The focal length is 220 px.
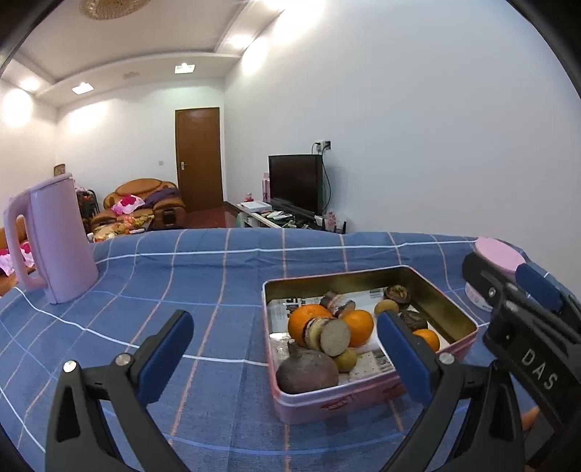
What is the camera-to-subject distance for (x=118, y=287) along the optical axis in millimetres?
299

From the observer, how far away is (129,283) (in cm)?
30.9

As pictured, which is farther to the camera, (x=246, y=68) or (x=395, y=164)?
(x=246, y=68)

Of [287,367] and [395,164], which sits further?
[395,164]

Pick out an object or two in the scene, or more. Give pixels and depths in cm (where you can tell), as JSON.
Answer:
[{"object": "large dark round fruit", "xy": [307, 371], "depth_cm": 13.6}, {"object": "pink lidded cartoon mug", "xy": [497, 254]}, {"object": "pink rectangular tin", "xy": [366, 395], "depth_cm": 12.9}, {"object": "pink kettle", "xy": [51, 239]}]

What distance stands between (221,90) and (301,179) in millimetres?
3473

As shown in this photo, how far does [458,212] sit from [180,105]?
4.480 metres

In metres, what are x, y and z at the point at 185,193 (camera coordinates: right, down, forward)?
(-1.895, -1.045, 3.854)

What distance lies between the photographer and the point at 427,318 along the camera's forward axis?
0.755 feet

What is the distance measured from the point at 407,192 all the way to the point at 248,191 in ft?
7.986

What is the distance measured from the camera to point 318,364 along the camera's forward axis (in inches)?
5.58

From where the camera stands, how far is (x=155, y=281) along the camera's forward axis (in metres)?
0.313

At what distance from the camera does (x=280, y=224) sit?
1.676m

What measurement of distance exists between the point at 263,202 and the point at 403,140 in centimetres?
155.9

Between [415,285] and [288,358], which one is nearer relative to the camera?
[288,358]

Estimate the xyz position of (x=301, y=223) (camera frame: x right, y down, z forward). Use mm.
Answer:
(123, -179, 1587)

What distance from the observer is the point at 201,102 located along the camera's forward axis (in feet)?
11.168

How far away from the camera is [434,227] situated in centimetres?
95.3
